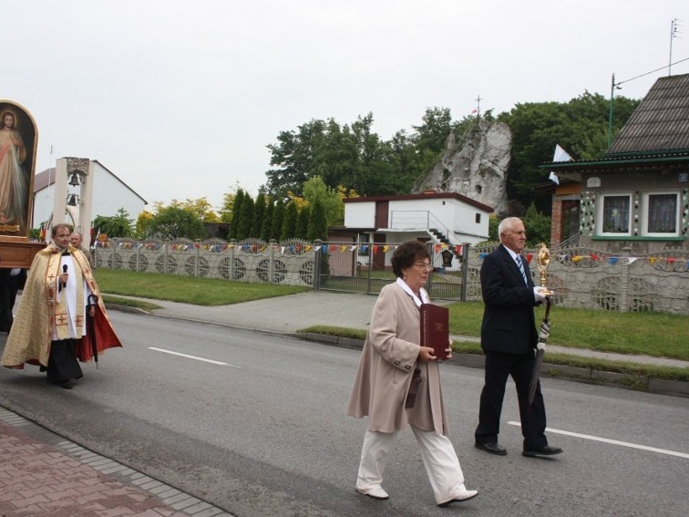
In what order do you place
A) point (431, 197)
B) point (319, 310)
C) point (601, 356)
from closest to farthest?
point (601, 356) → point (319, 310) → point (431, 197)

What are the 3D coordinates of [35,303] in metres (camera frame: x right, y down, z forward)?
(-3.72, 0.54, 7.41)

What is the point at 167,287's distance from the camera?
2262 cm

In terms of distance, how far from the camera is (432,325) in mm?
4145

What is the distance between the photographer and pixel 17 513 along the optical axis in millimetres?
3819

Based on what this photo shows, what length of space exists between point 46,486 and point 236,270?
72.0 feet

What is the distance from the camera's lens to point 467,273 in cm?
1905

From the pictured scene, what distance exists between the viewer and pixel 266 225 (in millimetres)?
34477

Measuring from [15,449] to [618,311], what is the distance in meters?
15.0

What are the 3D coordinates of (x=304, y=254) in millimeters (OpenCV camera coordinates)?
(-1492, -138, 23342)

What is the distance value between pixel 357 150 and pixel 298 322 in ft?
193

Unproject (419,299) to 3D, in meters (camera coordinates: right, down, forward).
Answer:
(0.52, 0.28, 4.30)

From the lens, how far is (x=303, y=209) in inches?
1318

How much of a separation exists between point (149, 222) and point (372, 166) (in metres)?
37.6

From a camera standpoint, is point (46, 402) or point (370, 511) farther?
point (46, 402)

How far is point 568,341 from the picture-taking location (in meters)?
12.2

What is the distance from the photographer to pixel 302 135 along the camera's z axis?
260 ft

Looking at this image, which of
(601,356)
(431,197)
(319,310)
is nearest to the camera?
(601,356)

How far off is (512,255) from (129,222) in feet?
148

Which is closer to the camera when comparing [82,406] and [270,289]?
[82,406]

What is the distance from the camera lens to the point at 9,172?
11.3m

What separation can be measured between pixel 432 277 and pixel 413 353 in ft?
51.6

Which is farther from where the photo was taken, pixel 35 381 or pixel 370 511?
pixel 35 381
